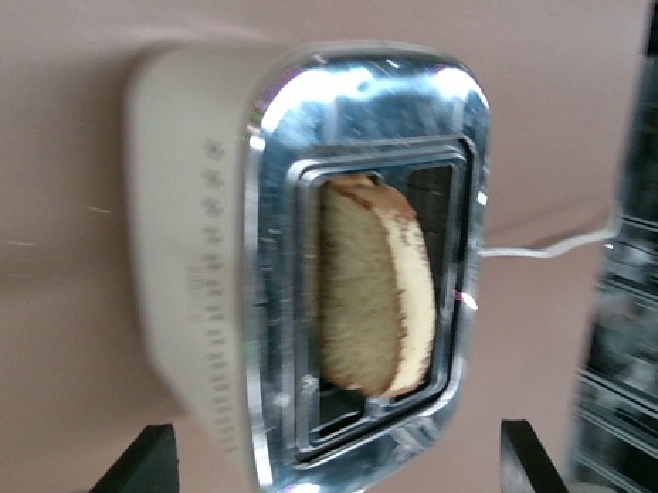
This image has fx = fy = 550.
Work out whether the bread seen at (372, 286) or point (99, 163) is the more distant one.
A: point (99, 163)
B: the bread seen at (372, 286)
A

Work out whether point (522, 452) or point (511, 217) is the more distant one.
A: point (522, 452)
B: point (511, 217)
B

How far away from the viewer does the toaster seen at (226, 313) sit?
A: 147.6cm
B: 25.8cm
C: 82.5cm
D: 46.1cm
B

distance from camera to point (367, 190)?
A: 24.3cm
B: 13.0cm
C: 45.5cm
A

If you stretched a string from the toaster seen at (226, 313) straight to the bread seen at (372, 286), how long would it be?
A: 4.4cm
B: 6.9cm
B

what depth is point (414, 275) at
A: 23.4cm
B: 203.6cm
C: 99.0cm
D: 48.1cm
A

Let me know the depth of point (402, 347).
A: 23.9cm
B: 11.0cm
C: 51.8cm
A

